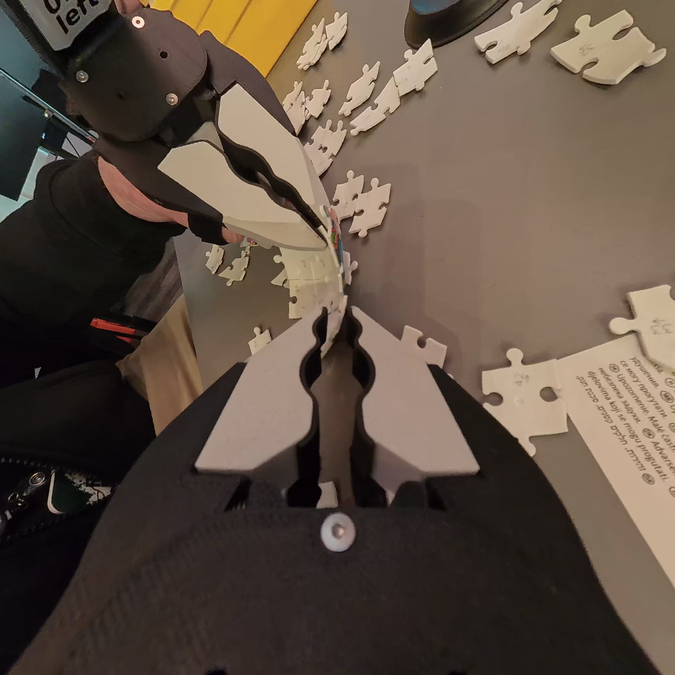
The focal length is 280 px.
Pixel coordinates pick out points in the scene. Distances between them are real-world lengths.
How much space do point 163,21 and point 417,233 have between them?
16.9 centimetres

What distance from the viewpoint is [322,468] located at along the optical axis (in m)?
0.159

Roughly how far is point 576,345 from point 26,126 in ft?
13.288

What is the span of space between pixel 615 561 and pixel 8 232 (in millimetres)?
463

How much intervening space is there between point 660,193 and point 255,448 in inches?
6.31

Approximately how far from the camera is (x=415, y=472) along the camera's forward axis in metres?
0.064

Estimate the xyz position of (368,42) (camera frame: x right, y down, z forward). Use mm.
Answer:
(26, -246, 235)

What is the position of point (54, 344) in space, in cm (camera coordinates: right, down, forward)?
(-33.2, 0.8, 33.2)

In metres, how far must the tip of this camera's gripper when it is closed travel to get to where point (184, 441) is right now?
0.100

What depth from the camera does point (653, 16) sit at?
0.116m

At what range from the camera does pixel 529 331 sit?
11.6 centimetres

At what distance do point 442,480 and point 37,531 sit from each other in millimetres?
259

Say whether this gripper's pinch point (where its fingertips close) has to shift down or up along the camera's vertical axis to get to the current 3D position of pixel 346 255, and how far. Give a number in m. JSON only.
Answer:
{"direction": "up", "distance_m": 0.039}

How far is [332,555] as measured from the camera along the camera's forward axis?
0.047 meters

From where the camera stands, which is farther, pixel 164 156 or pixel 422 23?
pixel 422 23

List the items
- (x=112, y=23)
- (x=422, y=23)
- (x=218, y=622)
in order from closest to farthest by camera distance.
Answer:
(x=218, y=622), (x=112, y=23), (x=422, y=23)

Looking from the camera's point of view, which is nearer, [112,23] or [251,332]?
[112,23]

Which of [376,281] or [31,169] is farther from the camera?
[31,169]

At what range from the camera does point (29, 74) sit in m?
2.263

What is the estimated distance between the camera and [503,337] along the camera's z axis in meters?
0.121

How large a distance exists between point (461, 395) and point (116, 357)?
1.723ft

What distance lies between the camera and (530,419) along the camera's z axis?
10.7 centimetres

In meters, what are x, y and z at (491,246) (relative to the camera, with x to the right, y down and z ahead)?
(0.073, -0.043, 0.133)

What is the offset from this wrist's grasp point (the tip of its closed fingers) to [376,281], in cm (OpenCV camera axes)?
(2.3, -1.8, 1.7)

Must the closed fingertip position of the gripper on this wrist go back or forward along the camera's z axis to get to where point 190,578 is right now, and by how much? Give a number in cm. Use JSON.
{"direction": "back", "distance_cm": 10.9}

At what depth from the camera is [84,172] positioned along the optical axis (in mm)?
223

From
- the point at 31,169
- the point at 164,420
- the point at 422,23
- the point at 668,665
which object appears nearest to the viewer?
the point at 668,665
